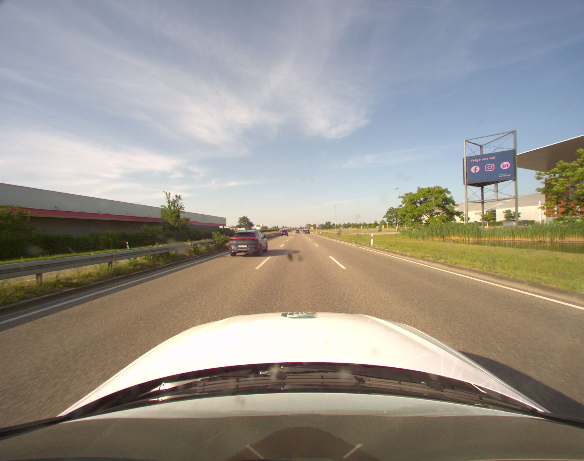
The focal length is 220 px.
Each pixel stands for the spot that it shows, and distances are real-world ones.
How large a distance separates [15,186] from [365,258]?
153ft

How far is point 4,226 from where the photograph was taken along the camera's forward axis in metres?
22.8

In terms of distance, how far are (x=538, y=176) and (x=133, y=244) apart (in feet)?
209

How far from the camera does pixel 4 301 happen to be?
436cm

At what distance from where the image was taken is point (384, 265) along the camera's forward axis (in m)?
9.39

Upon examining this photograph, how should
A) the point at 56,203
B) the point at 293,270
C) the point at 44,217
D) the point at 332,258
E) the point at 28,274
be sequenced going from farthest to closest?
1. the point at 56,203
2. the point at 44,217
3. the point at 332,258
4. the point at 293,270
5. the point at 28,274

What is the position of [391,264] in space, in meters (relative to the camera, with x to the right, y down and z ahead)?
(4.14, 1.51, 9.50)

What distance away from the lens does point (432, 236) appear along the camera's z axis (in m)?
32.3

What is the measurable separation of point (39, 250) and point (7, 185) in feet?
45.5

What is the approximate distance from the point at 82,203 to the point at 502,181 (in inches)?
2785

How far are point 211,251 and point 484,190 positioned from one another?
148ft

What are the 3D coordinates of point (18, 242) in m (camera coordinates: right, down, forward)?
(-28.52, 1.38, 22.42)

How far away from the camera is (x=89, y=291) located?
5.84 meters

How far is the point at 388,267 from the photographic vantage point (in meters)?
8.73

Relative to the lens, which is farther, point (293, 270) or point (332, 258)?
point (332, 258)

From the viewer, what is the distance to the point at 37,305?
467 cm

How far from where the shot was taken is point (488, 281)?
20.6 ft

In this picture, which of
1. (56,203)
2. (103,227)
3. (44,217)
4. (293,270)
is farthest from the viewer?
(103,227)

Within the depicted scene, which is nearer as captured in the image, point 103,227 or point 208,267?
point 208,267

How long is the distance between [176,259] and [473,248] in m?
19.8

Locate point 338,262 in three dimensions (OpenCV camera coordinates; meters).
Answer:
(2.02, 1.54, 10.27)

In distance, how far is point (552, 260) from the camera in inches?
400

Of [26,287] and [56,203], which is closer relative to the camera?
[26,287]
